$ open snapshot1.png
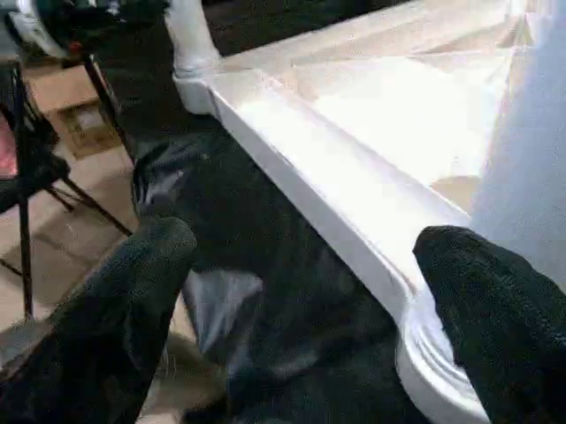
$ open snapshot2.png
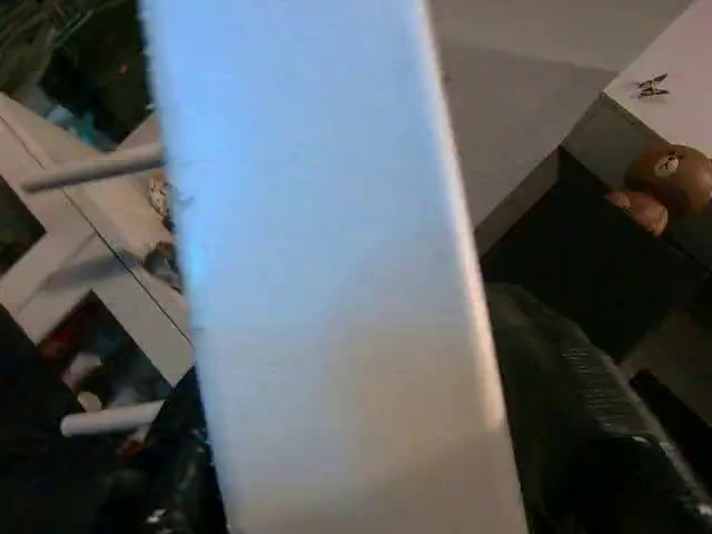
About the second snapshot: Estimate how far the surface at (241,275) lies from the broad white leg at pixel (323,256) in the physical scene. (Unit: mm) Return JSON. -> {"estimate_mm": 12}
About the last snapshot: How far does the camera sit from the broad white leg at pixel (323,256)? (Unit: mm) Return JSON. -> {"estimate_mm": 62}
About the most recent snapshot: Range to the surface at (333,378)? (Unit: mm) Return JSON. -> {"estimate_mm": 62}
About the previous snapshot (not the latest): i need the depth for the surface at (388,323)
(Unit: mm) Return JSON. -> {"estimate_mm": 193}
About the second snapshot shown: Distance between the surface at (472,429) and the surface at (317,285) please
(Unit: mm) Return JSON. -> {"estimate_mm": 30}
